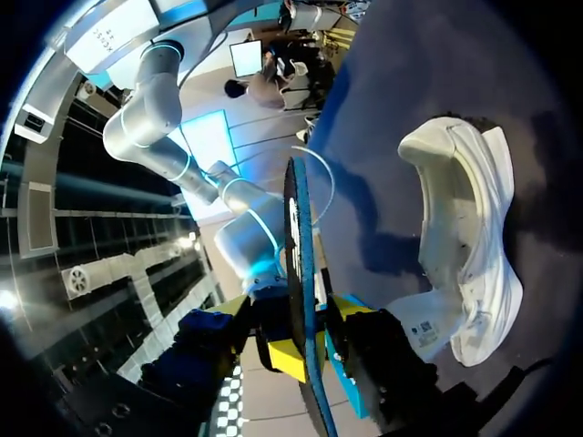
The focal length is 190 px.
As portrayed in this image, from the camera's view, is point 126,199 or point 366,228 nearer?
point 366,228

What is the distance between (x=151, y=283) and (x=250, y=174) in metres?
4.188

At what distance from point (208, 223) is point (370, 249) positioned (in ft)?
7.013

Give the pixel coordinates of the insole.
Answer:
(296, 237)

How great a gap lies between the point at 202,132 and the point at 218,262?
1608 millimetres

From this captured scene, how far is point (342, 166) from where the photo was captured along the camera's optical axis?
1.711 feet

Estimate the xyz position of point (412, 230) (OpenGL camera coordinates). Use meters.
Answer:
(0.215, -0.014, -0.291)

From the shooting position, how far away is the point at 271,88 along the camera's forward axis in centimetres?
160.1

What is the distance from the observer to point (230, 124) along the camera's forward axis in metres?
1.769

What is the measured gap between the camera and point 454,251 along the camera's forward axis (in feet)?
0.473

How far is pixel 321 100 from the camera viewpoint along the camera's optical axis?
6.094 ft

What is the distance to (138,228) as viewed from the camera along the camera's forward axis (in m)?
4.029

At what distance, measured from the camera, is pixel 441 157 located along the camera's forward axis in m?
0.106

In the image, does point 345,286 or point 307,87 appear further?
point 307,87

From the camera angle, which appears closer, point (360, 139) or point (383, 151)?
point (383, 151)

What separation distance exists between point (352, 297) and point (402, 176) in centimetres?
53.7

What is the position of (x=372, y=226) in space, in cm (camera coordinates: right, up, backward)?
(20.1, -0.8, -44.1)

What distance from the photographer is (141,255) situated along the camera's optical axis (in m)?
3.837
